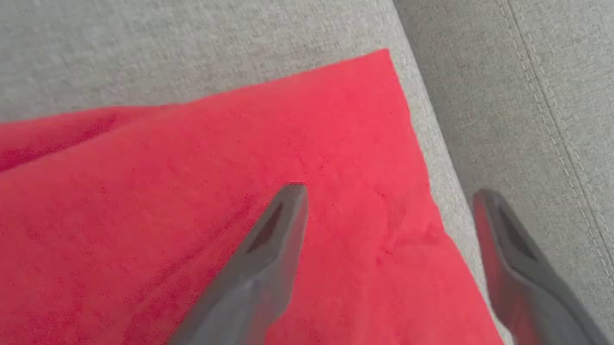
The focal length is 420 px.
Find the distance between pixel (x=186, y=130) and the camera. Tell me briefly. 13.3 centimetres.
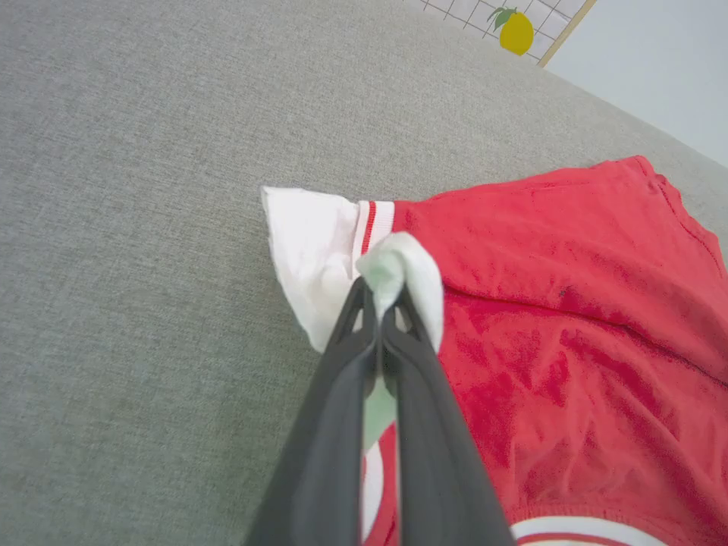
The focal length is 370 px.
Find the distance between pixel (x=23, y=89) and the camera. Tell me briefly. 16.5 centimetres.
